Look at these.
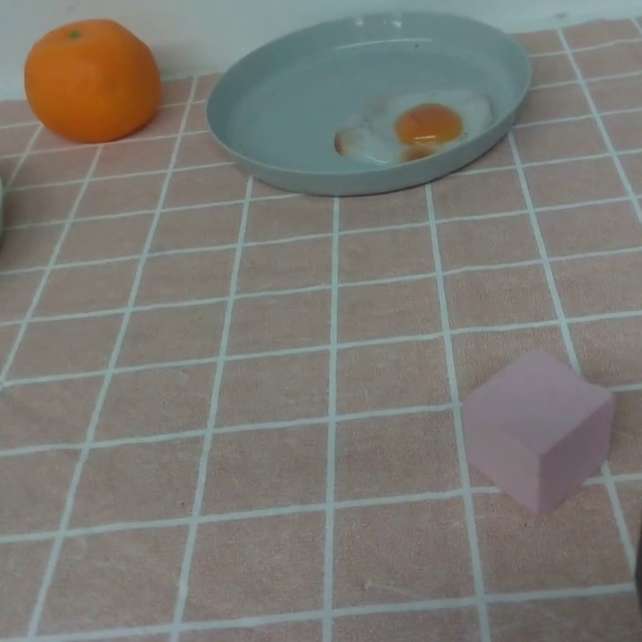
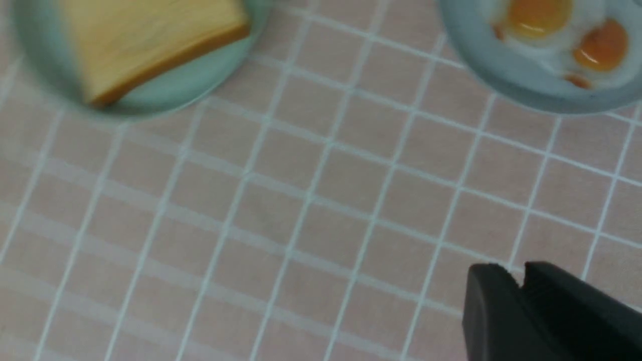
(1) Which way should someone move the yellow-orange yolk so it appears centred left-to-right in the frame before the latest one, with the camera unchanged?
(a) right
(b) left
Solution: (b)
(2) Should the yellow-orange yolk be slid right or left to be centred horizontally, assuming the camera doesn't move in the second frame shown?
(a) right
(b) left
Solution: (b)
